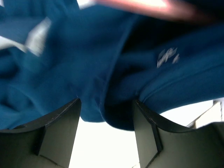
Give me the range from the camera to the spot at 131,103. Approx. 14.7 centimeters.
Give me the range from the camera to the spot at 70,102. Approx. 13.2 centimeters.
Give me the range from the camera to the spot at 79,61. Approx. 17.7 centimeters.
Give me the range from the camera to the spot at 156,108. Approx. 12.6 centimeters.
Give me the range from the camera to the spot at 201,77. Approx. 10.8 centimeters.
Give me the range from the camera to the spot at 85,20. Approx. 15.6 centimeters.
